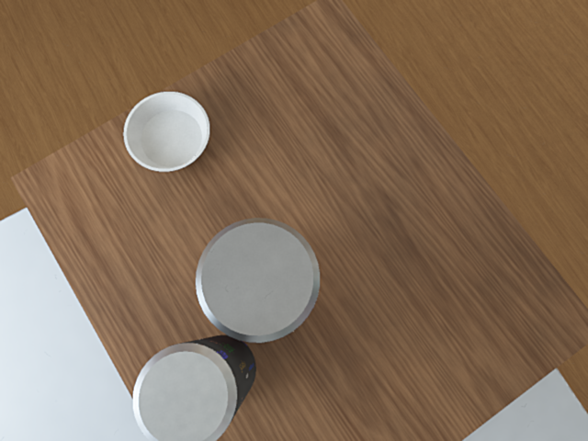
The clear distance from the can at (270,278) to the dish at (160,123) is 8.5cm.
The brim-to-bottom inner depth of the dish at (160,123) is 1.6cm.
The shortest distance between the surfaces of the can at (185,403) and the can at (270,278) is 0.8cm.
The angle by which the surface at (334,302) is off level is 0°.
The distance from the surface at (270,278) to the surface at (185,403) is 8.0cm.
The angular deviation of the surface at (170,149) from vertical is 90°.
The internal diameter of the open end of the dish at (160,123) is 6.8cm.
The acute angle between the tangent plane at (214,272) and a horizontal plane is 0°.
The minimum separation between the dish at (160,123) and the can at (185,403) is 13.9cm.
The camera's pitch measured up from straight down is 13°.
